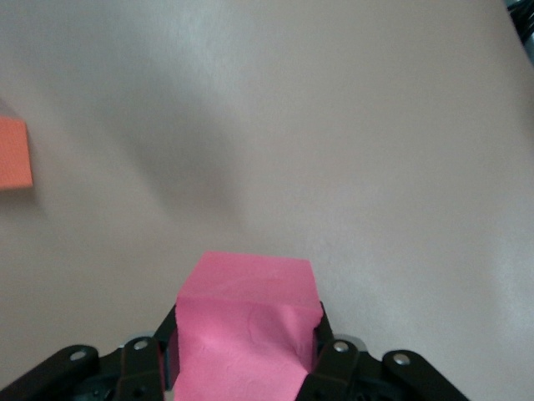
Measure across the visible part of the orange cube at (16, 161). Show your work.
Physical size ≈ 6.2 cm
Edges: (16, 119), (16, 187)
Apparent size = 187 − 119 = 68 px
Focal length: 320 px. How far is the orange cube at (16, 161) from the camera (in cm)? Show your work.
Distance from the camera = focal length × physical size / apparent size = 320 × 6.2 / 68 = 29.2 cm
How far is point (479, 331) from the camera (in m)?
0.352
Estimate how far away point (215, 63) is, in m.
0.301
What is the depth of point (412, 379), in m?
0.096
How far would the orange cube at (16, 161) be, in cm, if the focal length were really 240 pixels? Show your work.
Distance from the camera = focal length × physical size / apparent size = 240 × 6.2 / 68 = 21.9 cm
